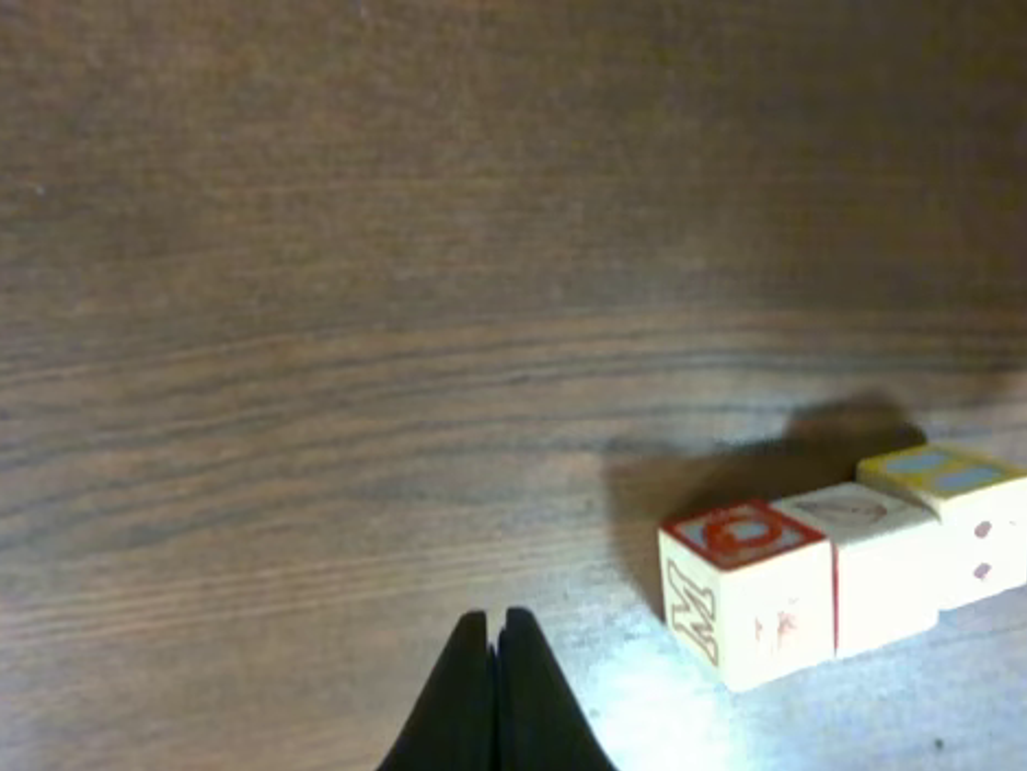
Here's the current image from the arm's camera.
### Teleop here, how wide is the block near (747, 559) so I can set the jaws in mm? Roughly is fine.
40 millimetres

